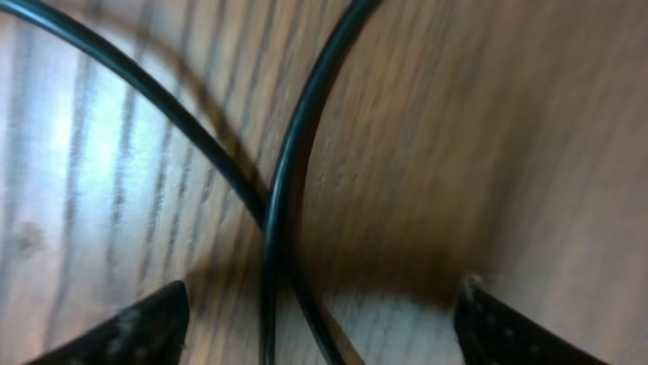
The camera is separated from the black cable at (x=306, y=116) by 8.2 centimetres.
